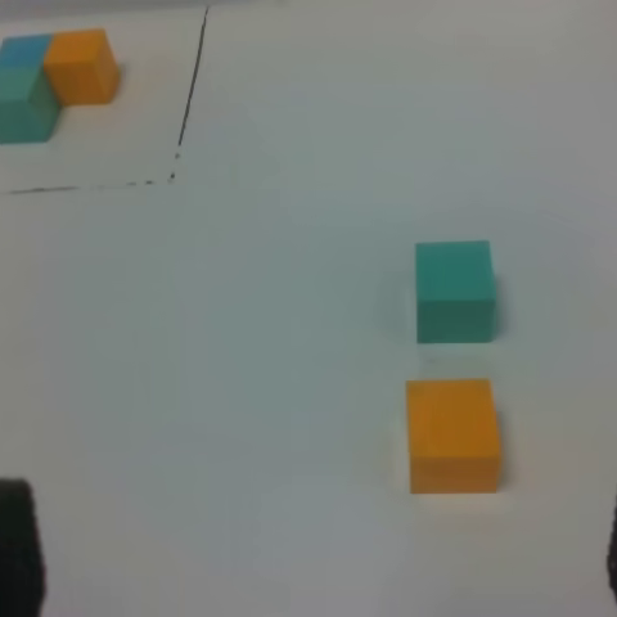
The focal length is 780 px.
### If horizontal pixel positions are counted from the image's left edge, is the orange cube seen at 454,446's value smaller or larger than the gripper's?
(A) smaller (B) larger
B

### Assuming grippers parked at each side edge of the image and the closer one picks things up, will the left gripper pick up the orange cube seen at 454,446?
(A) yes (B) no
B

